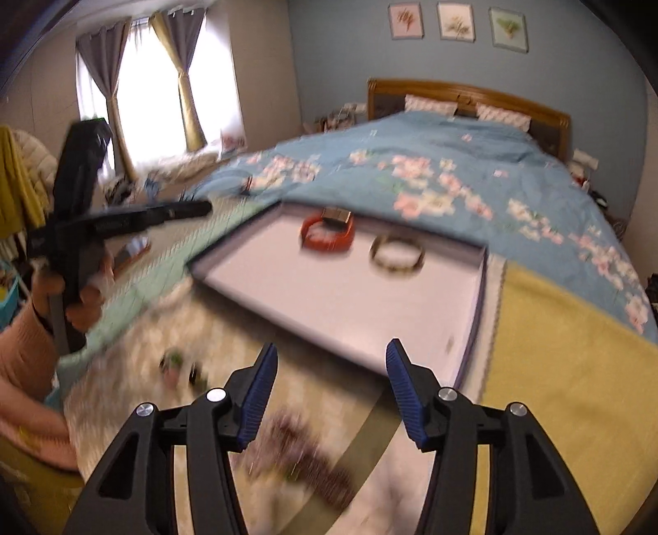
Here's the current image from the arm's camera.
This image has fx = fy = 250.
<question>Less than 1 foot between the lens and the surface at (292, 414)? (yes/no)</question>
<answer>Yes</answer>
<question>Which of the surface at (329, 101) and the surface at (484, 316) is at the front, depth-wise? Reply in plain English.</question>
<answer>The surface at (484, 316), by the look of it.</answer>
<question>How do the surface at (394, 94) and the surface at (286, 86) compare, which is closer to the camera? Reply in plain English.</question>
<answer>It looks like the surface at (394, 94) is nearer.</answer>
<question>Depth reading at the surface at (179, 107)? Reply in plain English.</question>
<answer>Estimated at 5.5 feet.</answer>
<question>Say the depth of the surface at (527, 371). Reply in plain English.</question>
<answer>Approximately 0.5 feet.</answer>
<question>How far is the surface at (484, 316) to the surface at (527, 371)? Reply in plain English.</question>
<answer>Roughly 0.2 feet.</answer>
